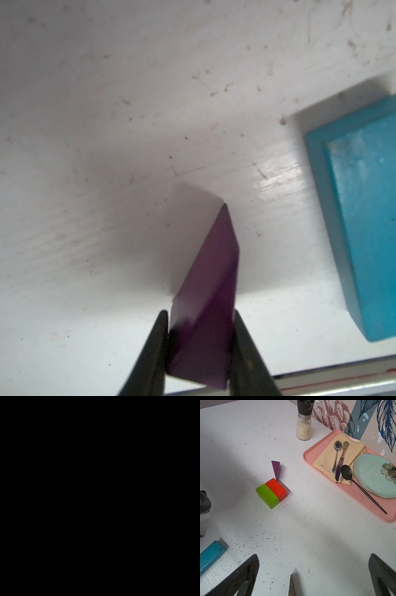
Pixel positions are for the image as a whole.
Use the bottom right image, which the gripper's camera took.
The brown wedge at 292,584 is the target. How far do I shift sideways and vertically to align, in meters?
0.045 meters to the left, 0.154 meters down
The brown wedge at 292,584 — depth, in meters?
0.218 meters
